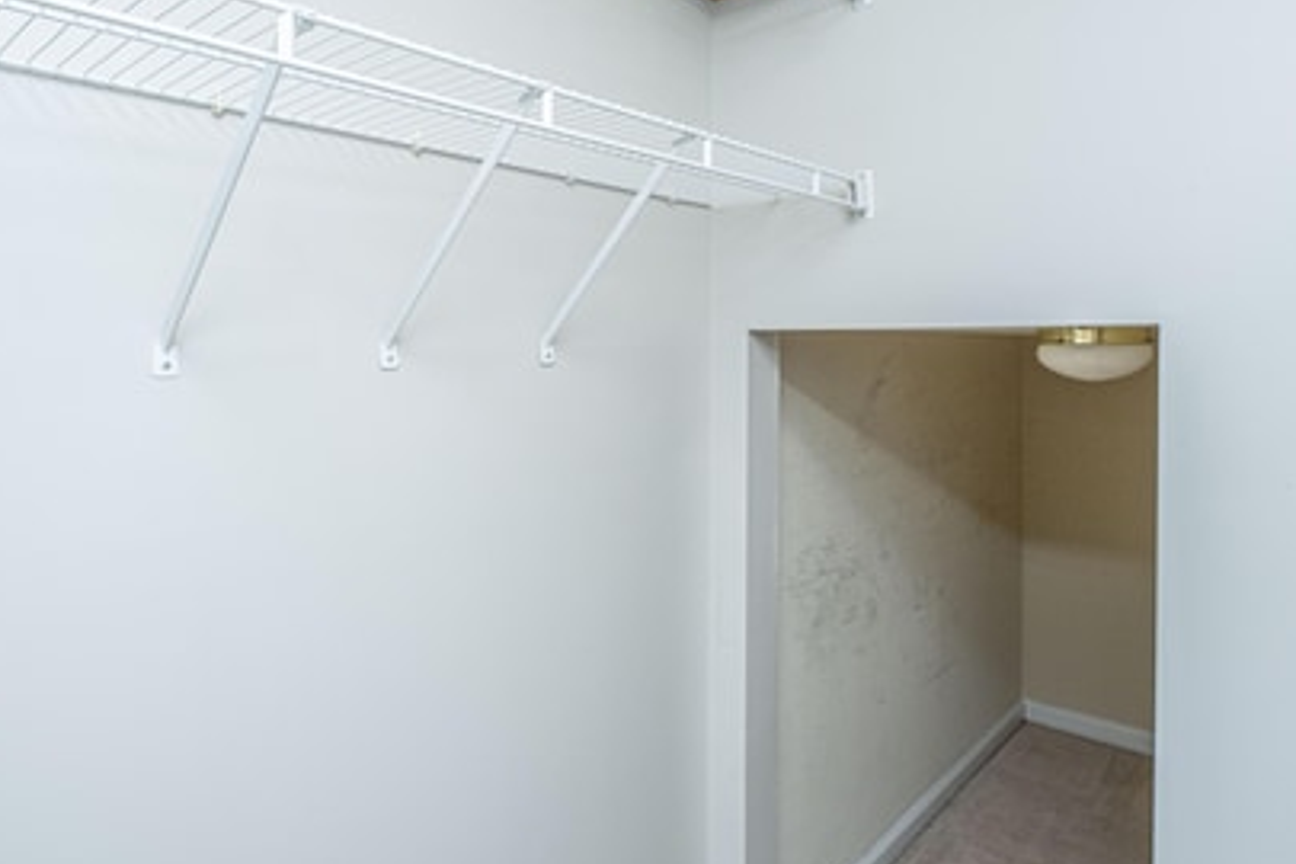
Compared to 0.01m, is the metal shelf bracket located at (216, 216) wider? Yes
What's the range from the camera to the metal shelf bracket located at (216, 216) in m? 1.154m from the camera.
